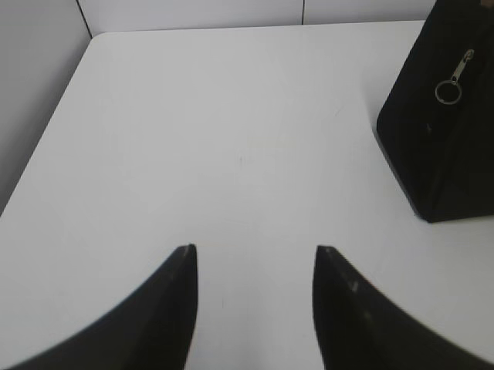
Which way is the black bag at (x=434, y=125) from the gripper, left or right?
right
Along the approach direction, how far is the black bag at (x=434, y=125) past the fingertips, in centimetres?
24.7 cm
